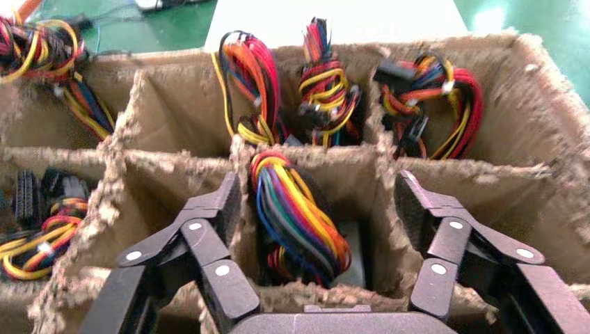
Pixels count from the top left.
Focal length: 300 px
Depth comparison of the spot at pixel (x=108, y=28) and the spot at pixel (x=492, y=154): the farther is the spot at pixel (x=108, y=28).
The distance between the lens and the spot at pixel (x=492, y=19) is 175 centimetres.
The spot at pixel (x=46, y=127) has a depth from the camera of 26 centimetres.
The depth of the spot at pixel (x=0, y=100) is 23 centimetres.
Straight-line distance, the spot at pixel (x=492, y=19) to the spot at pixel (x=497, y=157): 201 centimetres.
